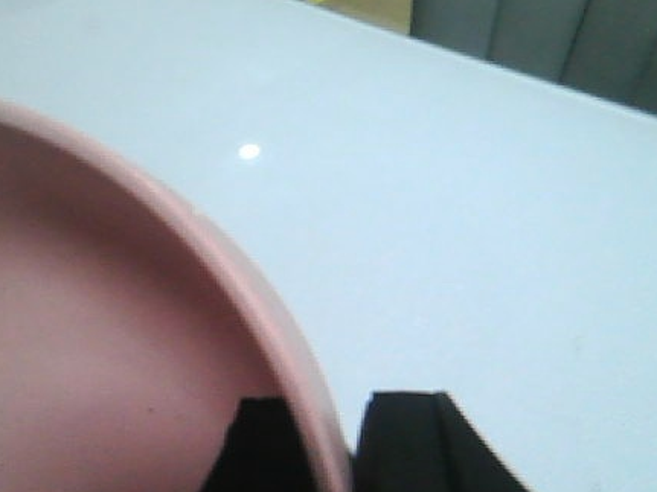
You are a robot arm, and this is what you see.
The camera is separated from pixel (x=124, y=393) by 13.7 centimeters.
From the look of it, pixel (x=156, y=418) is 13.5 centimeters from the camera.
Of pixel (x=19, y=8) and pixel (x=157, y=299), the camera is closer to pixel (x=157, y=299).
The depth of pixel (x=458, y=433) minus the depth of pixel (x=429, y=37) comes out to -97.6 centimeters.
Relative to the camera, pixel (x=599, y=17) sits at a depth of 102.7 centimeters.
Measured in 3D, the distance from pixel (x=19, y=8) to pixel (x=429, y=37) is 58.1 centimeters.
